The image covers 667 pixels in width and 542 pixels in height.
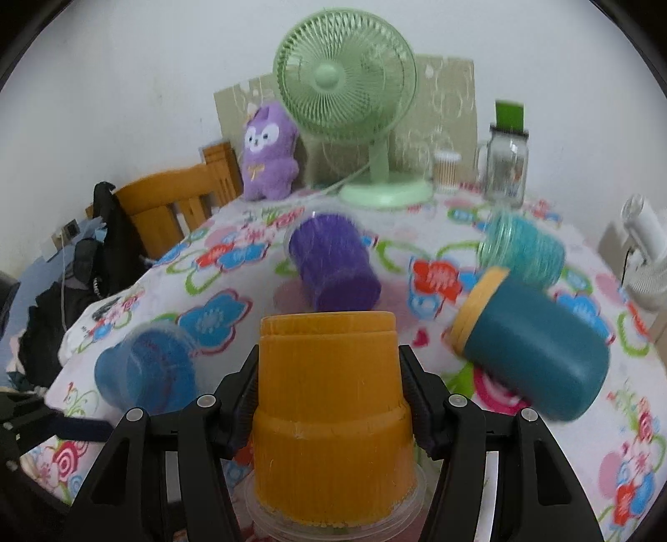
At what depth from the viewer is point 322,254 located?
193mm

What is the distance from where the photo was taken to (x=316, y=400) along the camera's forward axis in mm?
72

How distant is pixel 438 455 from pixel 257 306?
212mm

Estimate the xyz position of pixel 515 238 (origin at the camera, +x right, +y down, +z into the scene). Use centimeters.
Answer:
(15.6, -4.0, 17.6)

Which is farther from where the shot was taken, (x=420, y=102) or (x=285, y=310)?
(x=420, y=102)

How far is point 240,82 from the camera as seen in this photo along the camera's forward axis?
0.439m

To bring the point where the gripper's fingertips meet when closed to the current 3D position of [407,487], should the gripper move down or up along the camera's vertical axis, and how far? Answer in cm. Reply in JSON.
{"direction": "down", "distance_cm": 4.0}

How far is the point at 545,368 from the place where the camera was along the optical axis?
99 mm

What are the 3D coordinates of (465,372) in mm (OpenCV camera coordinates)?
(92, 60, 152)

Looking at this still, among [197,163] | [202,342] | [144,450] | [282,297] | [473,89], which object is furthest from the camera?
[197,163]

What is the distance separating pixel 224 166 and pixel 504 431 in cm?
66.6

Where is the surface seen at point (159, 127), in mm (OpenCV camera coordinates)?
(-517, -476, 534)

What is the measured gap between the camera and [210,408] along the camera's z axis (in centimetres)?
6.8

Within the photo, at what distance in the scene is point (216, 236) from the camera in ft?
1.331

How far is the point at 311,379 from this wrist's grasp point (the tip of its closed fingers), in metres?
0.056

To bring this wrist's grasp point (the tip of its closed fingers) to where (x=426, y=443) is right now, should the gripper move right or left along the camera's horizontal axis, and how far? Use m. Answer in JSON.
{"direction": "right", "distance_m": 0.029}

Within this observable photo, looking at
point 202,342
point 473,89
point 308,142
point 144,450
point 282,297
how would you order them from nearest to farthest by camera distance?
point 144,450
point 202,342
point 282,297
point 473,89
point 308,142

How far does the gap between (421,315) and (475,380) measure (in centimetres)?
7.4

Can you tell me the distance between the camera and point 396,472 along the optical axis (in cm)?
7.0

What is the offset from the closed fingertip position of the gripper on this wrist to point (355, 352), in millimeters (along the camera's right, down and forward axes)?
(6, -16, -53)

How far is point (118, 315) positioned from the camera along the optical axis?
26.3 centimetres

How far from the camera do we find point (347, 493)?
6.3 cm

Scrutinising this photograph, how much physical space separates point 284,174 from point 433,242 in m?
0.332

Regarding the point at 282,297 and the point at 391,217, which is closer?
the point at 282,297

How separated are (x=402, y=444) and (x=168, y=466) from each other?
0.155 m

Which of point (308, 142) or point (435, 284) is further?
point (308, 142)

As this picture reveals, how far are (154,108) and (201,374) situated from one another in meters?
0.801
